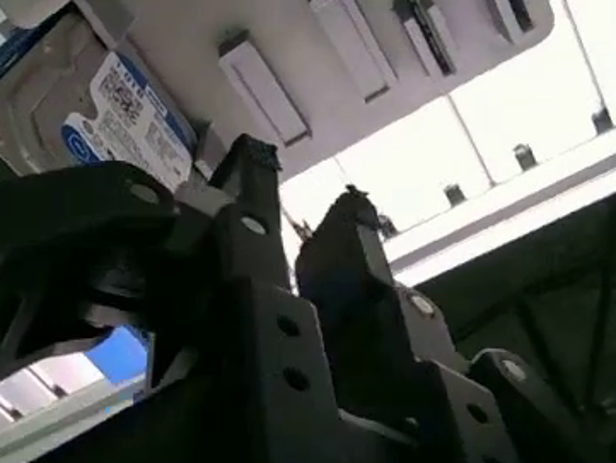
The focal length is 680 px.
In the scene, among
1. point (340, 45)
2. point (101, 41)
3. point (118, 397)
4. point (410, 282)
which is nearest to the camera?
point (101, 41)

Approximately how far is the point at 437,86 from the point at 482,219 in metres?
0.087

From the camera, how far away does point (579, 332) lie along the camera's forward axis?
146.9 centimetres

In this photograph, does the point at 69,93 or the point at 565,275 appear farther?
the point at 565,275

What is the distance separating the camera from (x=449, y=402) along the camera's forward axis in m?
0.092

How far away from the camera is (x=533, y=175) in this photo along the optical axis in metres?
0.363

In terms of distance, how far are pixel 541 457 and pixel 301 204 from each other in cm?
26.9

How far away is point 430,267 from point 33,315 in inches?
12.32

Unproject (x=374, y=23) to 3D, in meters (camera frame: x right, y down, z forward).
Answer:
(0.029, -0.093, 0.307)

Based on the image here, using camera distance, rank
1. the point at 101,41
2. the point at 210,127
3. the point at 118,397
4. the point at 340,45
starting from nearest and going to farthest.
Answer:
1. the point at 101,41
2. the point at 340,45
3. the point at 210,127
4. the point at 118,397

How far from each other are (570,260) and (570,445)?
136.5cm

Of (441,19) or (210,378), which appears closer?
(210,378)

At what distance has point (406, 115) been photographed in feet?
1.095

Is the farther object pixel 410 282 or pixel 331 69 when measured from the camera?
pixel 410 282

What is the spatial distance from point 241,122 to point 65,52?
0.353 feet

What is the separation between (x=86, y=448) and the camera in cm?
6.8

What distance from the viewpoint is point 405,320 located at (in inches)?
4.54

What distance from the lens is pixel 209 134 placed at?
1.062ft

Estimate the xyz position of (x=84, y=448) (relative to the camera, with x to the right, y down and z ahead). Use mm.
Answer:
(-23, 23, 68)

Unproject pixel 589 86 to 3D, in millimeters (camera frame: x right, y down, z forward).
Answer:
(136, -71, 341)

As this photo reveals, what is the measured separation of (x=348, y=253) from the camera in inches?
5.50

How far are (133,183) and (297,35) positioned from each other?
219mm

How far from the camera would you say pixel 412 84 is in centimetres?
32.4
